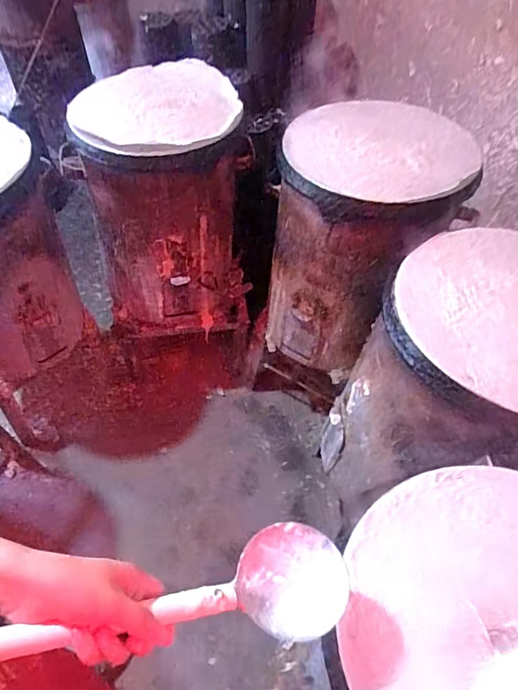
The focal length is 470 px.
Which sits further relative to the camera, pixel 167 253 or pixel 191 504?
pixel 191 504

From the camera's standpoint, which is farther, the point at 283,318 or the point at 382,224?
the point at 283,318

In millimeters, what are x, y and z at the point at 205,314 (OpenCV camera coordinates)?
(-159, -77, 1325)

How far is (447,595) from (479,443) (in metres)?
0.265

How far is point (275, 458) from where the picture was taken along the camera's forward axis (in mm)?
1390

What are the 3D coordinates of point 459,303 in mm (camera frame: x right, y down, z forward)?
(288, -53, 753)

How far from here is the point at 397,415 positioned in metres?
0.791

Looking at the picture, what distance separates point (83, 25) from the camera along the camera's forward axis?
1.853 meters

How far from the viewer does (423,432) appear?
0.762 meters

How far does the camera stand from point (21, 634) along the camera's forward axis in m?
0.272

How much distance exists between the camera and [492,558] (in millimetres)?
517

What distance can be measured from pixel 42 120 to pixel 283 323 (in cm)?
158.8

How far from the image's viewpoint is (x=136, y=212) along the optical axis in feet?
3.491

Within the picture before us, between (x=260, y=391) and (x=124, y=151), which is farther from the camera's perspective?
(x=260, y=391)

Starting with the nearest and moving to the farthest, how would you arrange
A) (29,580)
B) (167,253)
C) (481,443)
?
(29,580)
(481,443)
(167,253)

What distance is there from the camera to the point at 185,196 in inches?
41.38

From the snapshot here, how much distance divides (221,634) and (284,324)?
2.590ft

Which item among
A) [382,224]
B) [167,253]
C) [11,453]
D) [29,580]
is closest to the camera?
[29,580]

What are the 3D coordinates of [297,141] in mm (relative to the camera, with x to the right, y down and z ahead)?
(66, -412, 1046)

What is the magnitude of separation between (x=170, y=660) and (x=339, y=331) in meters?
0.892

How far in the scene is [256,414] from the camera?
4.831ft

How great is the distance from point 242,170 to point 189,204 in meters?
0.200

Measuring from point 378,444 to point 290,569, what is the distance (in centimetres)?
48.8
